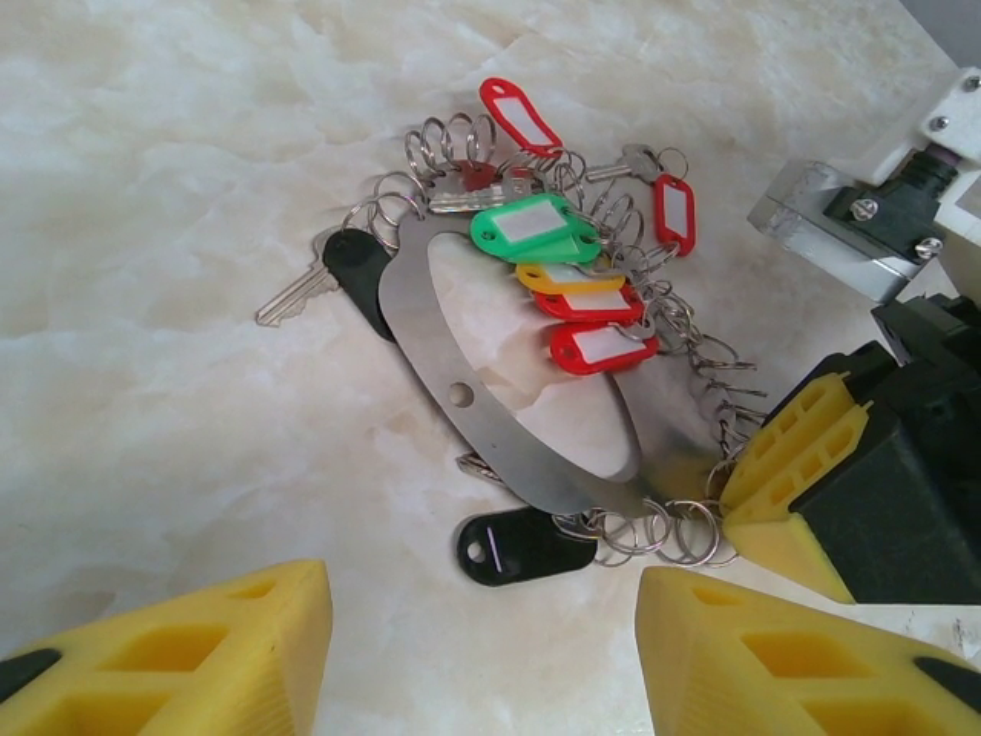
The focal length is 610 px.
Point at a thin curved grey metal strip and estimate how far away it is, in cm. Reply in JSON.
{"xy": [543, 479], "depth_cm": 20.6}
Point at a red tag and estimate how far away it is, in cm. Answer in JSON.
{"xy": [672, 195], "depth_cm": 29.7}
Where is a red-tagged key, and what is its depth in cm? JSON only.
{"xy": [509, 106], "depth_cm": 26.4}
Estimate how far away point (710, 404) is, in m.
0.25
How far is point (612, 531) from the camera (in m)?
0.21
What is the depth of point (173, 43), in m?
0.23
